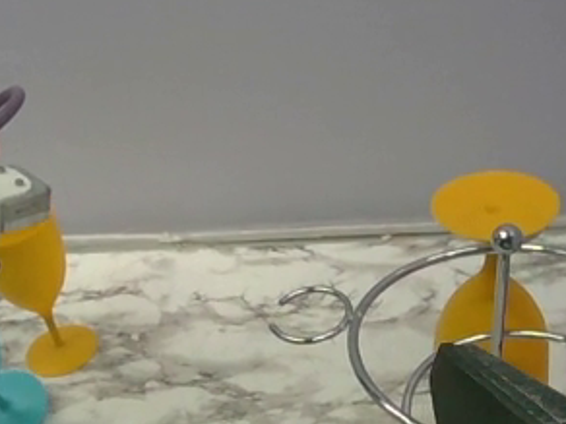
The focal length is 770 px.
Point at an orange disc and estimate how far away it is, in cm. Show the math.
Pixel: (481, 202)
Edge pixels: (433, 206), (559, 206)
Apparent size = 559 - 433 = 126 px
Physical size ≈ 7.3 cm
Depth = focal length · physical size / apparent size = 770 · 7.3 / 126 = 44.6 cm
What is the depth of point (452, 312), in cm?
51.5
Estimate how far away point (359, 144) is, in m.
0.820
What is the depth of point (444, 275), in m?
0.783
